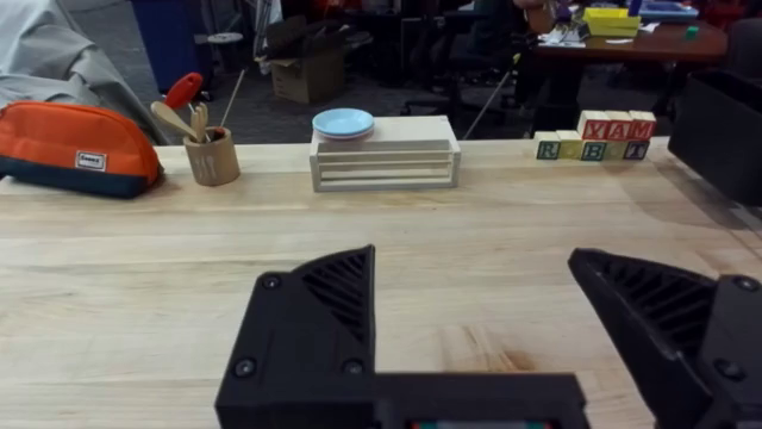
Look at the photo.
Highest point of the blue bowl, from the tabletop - 7 cm.
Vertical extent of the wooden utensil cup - 6 cm.
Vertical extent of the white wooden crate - 5 cm.
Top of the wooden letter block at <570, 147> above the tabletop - 3 cm.
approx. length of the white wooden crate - 18 cm.
